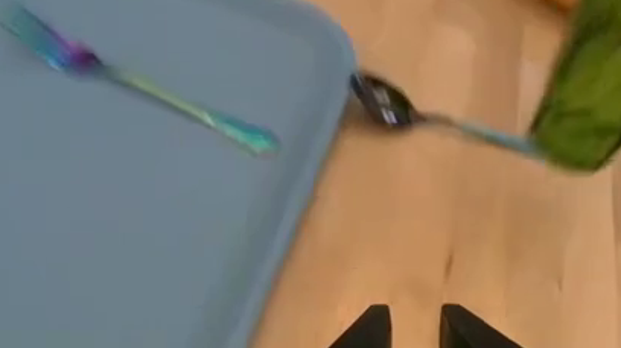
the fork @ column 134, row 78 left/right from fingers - 0.184 meters to the left
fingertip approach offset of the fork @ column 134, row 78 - 0.288 meters
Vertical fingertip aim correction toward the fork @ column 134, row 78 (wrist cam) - up
